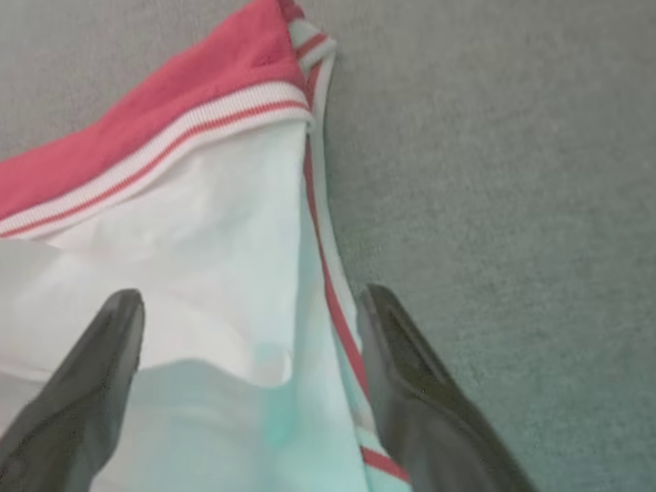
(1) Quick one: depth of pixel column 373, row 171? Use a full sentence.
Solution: From where the picture was taken, pixel column 373, row 171 is about 180mm away.
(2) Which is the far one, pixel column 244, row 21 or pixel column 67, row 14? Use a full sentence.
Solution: Of the pair pixel column 244, row 21 and pixel column 67, row 14, the one farther out is pixel column 67, row 14.
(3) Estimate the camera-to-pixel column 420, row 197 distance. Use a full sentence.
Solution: From the lens, pixel column 420, row 197 is about 173mm away.
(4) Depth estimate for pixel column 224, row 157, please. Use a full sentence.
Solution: Pixel column 224, row 157 lies at roughly 166mm from the camera.
